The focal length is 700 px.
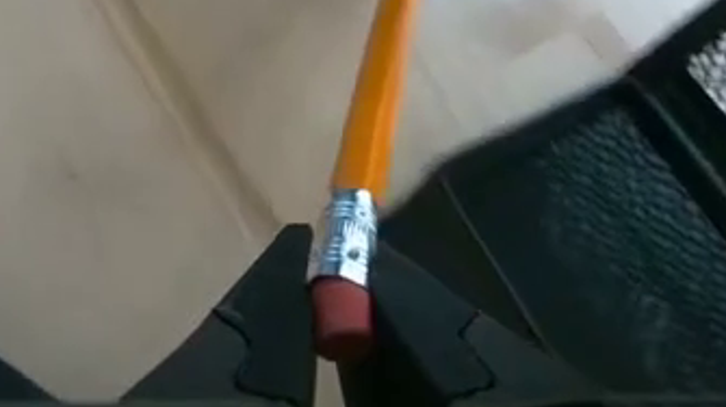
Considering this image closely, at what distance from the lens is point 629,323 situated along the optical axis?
169 mm

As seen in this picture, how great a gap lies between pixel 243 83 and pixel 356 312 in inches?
3.66

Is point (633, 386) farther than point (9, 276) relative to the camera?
Yes

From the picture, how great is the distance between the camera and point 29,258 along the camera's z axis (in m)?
0.131

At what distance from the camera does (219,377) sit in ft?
0.203

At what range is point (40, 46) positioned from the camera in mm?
146

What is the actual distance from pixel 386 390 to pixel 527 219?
3.94 inches

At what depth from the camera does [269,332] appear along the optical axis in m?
0.071

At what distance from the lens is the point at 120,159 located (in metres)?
0.144

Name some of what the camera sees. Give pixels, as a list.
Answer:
- orange pencil (386, 37)

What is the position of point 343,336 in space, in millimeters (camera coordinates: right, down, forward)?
(-2, 14, 79)

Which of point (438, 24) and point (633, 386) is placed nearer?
point (633, 386)

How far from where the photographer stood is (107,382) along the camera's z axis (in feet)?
0.424

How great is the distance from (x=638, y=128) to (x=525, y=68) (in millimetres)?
32

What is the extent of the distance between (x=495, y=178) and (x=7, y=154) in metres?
0.109

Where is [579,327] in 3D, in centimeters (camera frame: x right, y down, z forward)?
(4.7, 2.7, 16.5)

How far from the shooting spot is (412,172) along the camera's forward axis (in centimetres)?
16.7
